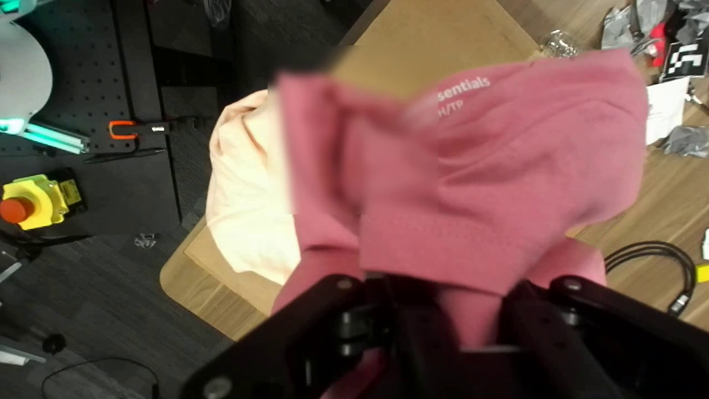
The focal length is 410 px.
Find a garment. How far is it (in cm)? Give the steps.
Pixel: (250, 218)
Endpoints: (234, 103), (258, 273)
Apparent span = √((258 − 234)² + (273 − 103)²) = 172 px
Physical span ≈ 20.5 cm
Depth = focal length × physical span ÷ apparent span = 410 × 20.5 ÷ 172 = 48.9 cm
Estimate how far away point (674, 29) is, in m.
0.678
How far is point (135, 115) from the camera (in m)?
0.662
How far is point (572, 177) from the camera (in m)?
0.128
